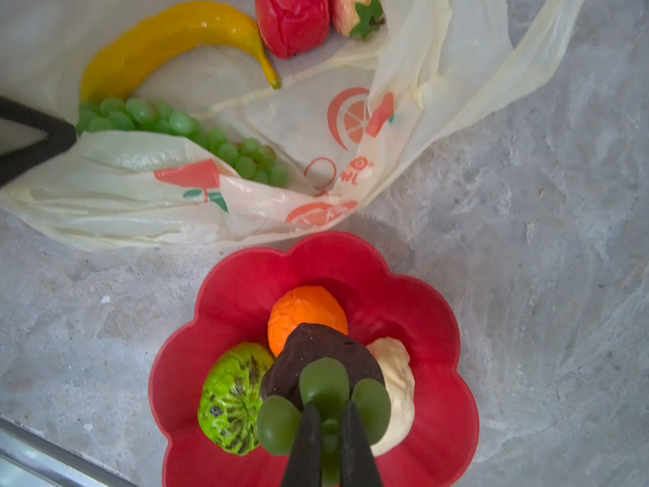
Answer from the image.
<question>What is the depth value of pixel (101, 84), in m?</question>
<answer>0.274 m.</answer>
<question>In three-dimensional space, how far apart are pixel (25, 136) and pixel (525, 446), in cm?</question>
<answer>45.1 cm.</answer>
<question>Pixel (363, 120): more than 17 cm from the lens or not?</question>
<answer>Yes.</answer>
